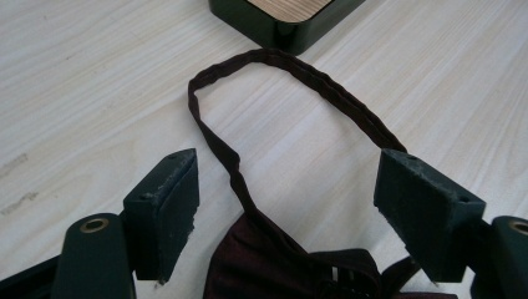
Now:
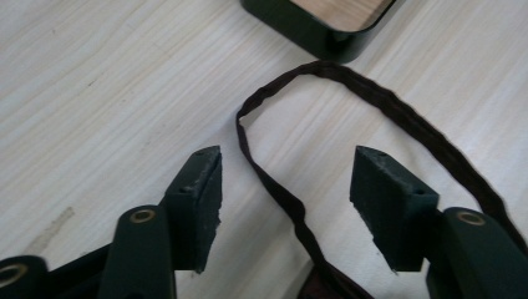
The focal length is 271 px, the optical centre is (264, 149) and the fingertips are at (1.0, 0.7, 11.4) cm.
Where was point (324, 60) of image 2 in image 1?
[271, 48]
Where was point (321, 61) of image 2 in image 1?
[268, 49]
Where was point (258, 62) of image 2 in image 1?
[218, 51]
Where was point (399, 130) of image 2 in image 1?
[333, 108]
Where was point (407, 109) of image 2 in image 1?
[338, 88]
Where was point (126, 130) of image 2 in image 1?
[92, 94]
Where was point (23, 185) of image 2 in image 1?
out of view
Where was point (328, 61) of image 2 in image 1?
[274, 49]
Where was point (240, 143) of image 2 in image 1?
[190, 106]
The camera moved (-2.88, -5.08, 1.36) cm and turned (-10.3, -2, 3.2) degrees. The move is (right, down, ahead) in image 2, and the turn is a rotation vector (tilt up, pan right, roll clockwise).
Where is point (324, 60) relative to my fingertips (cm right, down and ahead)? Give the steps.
Same point in image 1: (271, 48)
Lens distortion: small
Without the rotation = (271, 48) rotated by (10.3, 2, -3.2) degrees = (274, -13)
Disparity in y = -13 - 60 = -73 px
Pixels from centre = -13 - 149 = -162 px
Depth = (focal length · move down - pixels from centre · move ahead) / disparity = (271 · (-5.08) - (-162) · 1.36) / (-73) = (-1376.68 - (-220.32)) / (-73) = -1156.36 / (-73) = 15.8 cm
Right of the camera = (x - centre x) · depth / focal length = (324 - 264) · 15.8 / 271 = 3.5 cm
Down from the camera = (y - centre y) · depth / focal length = (60 - 149) · 15.8 / 271 = -5.2 cm
From the fingertips = (right, down, depth) - fingertips = (3.5, -5.2, 15.8) - (1.0, 0.7, 11.4) = (2.5, -5.9, 4.4) cm
Between the fingers? no
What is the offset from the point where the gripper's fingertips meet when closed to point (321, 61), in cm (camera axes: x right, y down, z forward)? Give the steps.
Same point in image 1: (268, 49)
Lens distortion: small
Without the rotation = (268, 49) rotated by (10.3, 2, -3.2) degrees = (271, -11)
Disparity in y = -11 - 61 = -72 px
Pixels from centre = -11 - 149 = -160 px
Depth = (focal length · move down - pixels from centre · move ahead) / disparity = (271 · (-5.08) - (-160) · 1.36) / (-72) = (-1376.68 - (-217.6)) / (-72) = -1159.08 / (-72) = 16.1 cm
Right of the camera = (x - centre x) · depth / focal length = (321 - 264) · 16.1 / 271 = 3.4 cm
Down from the camera = (y - centre y) · depth / focal length = (61 - 149) · 16.1 / 271 = -5.2 cm
From the fingertips = (right, down, depth) - fingertips = (3.4, -5.2, 16.1) - (1.0, 0.7, 11.4) = (2.4, -5.9, 4.7) cm
Between the fingers? no
